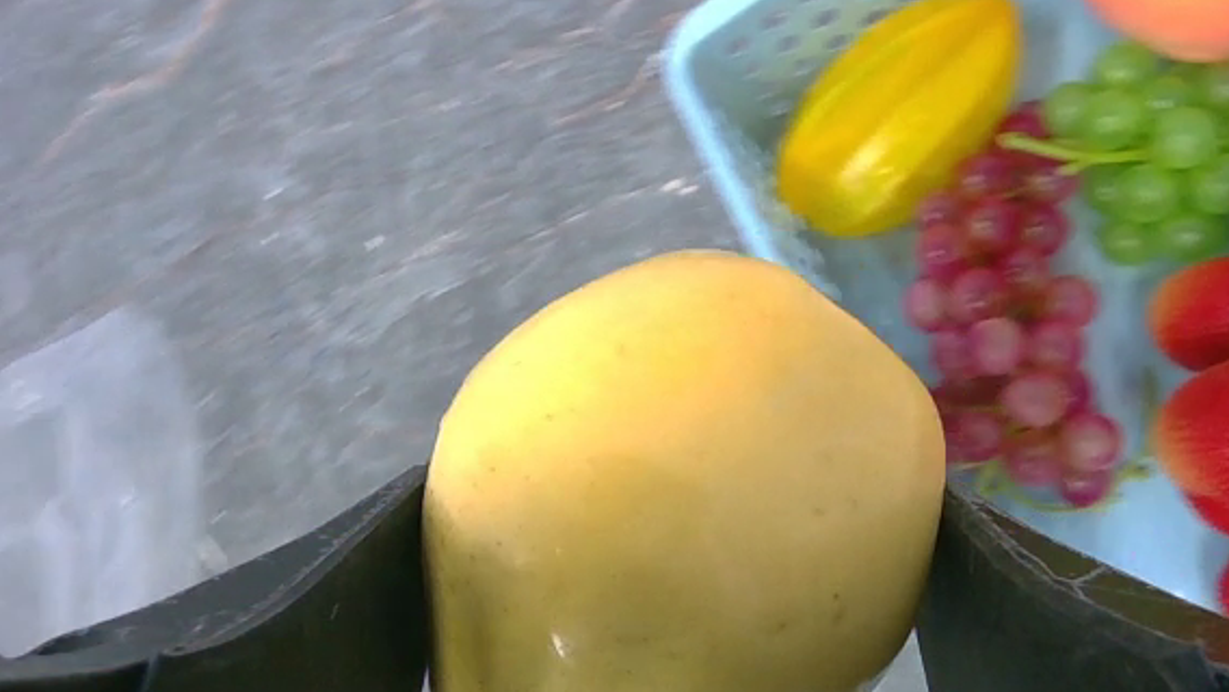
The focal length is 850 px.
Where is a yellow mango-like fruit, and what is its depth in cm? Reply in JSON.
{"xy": [686, 533], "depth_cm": 10.2}
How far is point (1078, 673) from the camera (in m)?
0.083
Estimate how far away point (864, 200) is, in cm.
28.4
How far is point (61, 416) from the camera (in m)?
0.499
